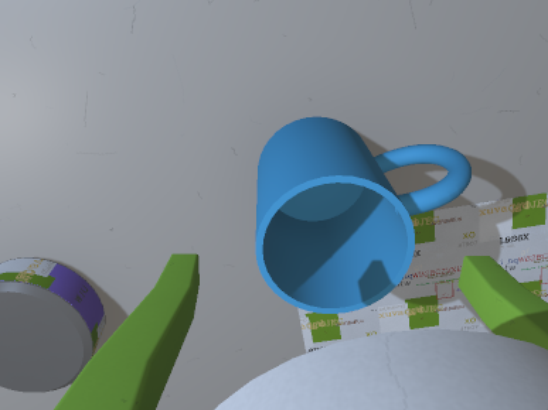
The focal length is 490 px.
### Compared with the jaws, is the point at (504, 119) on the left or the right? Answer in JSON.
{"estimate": "right"}

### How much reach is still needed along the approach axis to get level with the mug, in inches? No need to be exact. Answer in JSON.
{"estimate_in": 5}

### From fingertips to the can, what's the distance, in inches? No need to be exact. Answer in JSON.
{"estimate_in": 9}

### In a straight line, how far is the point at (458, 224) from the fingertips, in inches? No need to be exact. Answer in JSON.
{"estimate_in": 7}

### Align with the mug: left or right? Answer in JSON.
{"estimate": "right"}

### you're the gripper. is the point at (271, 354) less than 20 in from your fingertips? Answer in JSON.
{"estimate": true}

